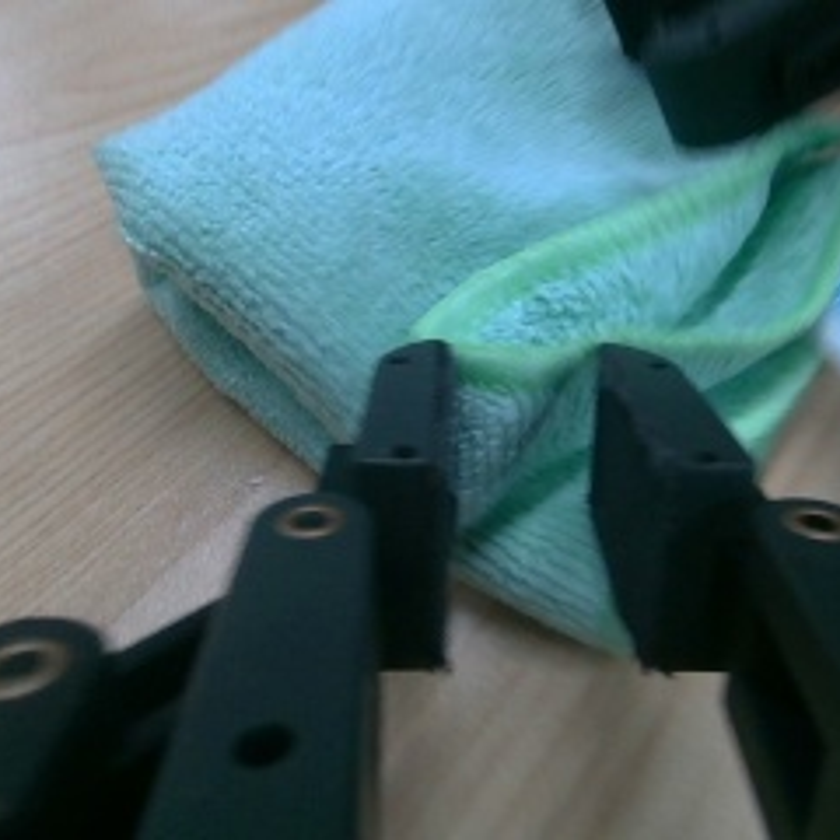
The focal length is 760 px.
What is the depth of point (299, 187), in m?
0.11
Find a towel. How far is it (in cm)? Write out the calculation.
Location: (418, 183)
Edge pixels: (241, 63), (782, 418)
Apparent size = √((782 - 241)² + (418 - 63)²) = 647 px
Real size ≈ 10.5 cm
Distance from the camera = focal length × real size / apparent size = 760 × 10.5 / 647 = 12.3 cm
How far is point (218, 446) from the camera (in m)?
0.13
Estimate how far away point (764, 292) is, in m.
0.13
